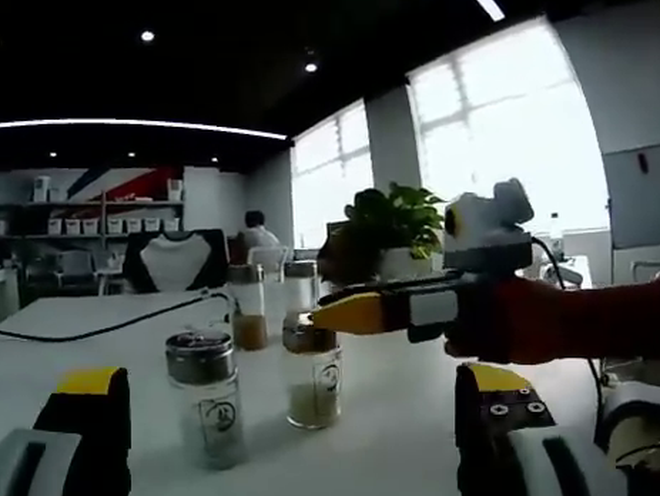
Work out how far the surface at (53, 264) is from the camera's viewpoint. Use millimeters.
Estimated at 3156 millimeters.

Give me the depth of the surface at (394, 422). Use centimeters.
20.7 centimeters.

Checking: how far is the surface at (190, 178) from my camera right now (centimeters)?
I'd say 479.8 centimeters.

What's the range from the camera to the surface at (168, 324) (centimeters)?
It's roughly 51.8 centimeters from the lens.

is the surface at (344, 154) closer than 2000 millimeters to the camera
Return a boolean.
False

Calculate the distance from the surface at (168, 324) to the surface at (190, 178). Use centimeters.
Straight line: 498.2 centimeters.

